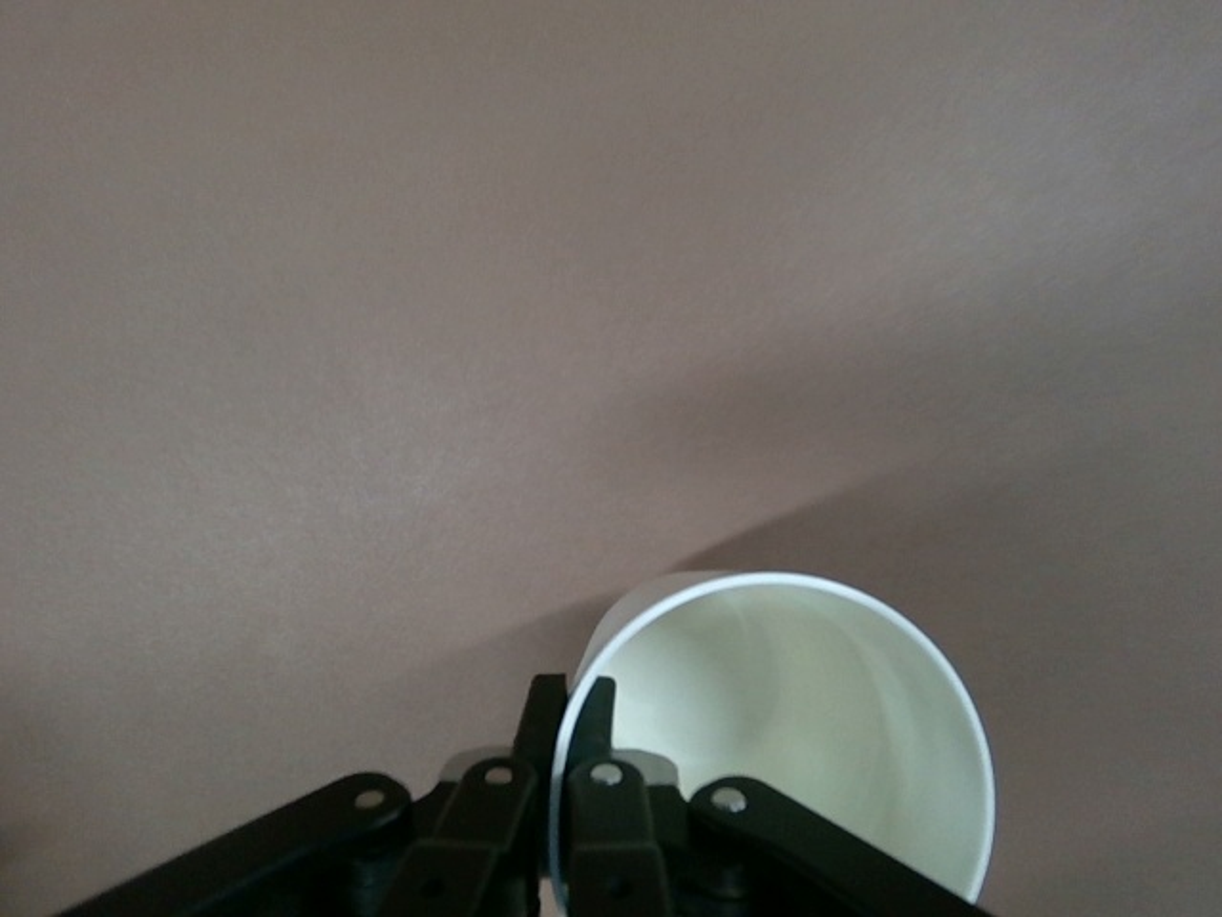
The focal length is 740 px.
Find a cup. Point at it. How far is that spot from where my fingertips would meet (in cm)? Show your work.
Where the fingertips would meet: at (570, 746), depth ≈ 16.4 cm
Cup: at (783, 679), depth ≈ 20.0 cm
Ahead = object depth − fingertip depth = 20.0 − 16.4 = 3.6 cm
Right of the fingertips ≈ 5.5 cm
Down from the fingertips ≈ -0.5 cm
Total distance = √(ahead² + right² + down²) = √(3.6² + 5.5² + (-0.5)²) = 6.6 cm
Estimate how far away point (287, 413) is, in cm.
23.6
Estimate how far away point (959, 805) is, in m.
0.142
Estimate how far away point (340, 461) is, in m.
0.236
